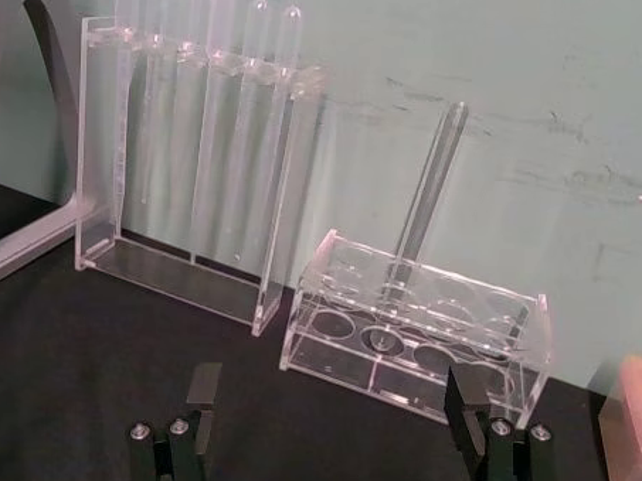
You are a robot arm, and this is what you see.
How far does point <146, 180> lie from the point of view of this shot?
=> 45.8 cm.
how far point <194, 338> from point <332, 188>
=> 14.6 cm.
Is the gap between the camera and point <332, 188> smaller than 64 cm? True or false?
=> True.
